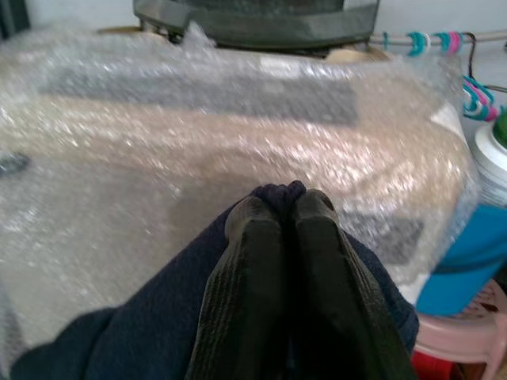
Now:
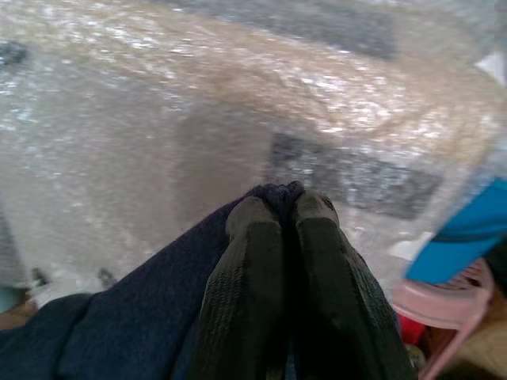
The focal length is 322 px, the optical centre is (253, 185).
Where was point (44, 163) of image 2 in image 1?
[50, 257]
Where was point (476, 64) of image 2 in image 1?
[430, 119]
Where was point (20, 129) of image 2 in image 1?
[27, 228]
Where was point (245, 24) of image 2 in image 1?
[221, 113]
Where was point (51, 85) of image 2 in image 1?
[53, 187]
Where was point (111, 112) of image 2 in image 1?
[109, 203]
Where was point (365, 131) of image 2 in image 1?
[344, 191]
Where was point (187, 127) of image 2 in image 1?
[180, 208]
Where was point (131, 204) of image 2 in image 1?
[135, 285]
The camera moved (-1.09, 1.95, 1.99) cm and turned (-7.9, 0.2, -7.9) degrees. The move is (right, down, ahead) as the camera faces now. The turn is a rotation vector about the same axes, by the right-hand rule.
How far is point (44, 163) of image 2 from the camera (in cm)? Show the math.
Same point in image 1: (50, 257)
Lens distortion: small
Without the rotation = (50, 257) rotated by (7.9, -0.2, 7.9) degrees = (47, 184)
Parallax in y = 184 − 163 = 21 px
Pixels from centre = 184 − 185 = -1 px
Depth = (focal length × move down − pixels from centre × move ahead) ÷ parallax = (322 × 1.95 − (-1) × 1.99) ÷ 21 = (627.9 − (-1.99)) ÷ 21 = 629.89 ÷ 21 = 30.0 cm
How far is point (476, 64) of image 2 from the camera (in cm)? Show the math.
Same point in image 1: (430, 119)
Lens distortion: small
Without the rotation = (430, 119) rotated by (7.9, -0.2, 7.9) degrees = (445, 98)
Parallax in y = 98 − 64 = 34 px
Pixels from centre = 98 − 185 = -87 px
Depth = (focal length × move down − pixels from centre × move ahead) ÷ parallax = (322 × 1.95 − (-87) × 1.99) ÷ 34 = (627.9 − (-173.13)) ÷ 34 = 801.03 ÷ 34 = 23.6 cm
